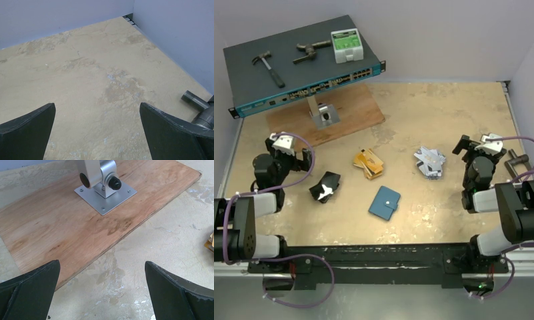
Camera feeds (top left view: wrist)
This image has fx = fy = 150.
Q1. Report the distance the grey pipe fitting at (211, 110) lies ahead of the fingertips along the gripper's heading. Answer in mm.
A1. 39 mm forward.

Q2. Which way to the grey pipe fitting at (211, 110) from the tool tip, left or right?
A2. I'm going with right.

